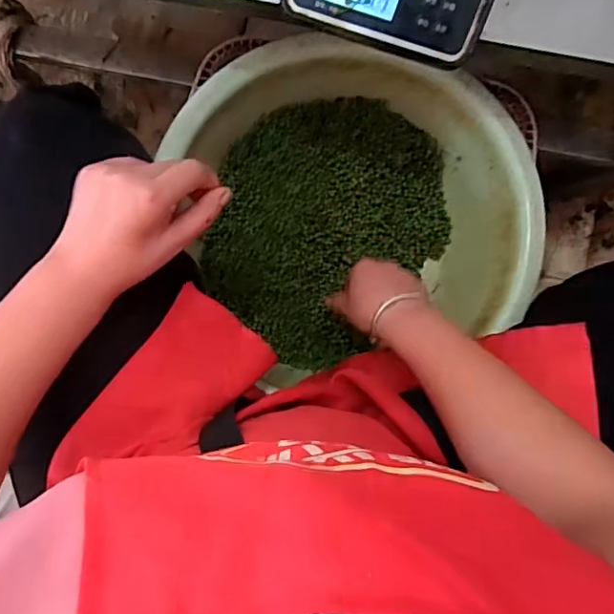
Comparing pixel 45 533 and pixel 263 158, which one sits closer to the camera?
pixel 45 533

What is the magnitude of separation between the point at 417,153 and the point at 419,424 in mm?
324

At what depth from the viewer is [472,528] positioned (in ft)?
0.769

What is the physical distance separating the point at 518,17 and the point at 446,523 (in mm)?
411

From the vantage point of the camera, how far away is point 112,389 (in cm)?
40.3

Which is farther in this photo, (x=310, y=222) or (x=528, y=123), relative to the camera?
(x=310, y=222)

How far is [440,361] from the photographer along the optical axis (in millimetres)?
451

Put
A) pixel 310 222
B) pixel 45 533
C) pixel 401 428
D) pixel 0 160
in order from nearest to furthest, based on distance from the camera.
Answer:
1. pixel 45 533
2. pixel 0 160
3. pixel 401 428
4. pixel 310 222

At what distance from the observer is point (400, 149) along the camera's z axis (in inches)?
26.03

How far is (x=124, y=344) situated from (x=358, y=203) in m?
0.351

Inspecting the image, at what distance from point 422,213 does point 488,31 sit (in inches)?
9.54

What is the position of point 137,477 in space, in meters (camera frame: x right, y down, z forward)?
(-0.076, 0.076, 0.246)

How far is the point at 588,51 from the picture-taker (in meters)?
0.481

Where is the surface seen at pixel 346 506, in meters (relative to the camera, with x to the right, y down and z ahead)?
(0.015, 0.081, 0.236)

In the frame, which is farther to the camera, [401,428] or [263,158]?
[263,158]

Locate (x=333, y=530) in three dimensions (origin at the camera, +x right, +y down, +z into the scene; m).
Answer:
(0.009, 0.086, 0.222)

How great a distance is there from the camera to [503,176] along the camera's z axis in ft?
1.952

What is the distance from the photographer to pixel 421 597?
0.645 feet

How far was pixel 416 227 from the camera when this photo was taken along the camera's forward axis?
68.7 cm

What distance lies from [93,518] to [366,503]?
0.366 feet

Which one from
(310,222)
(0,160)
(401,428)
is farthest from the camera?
(310,222)

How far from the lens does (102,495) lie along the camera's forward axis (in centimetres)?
23.3

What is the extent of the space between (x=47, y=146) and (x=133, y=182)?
100mm
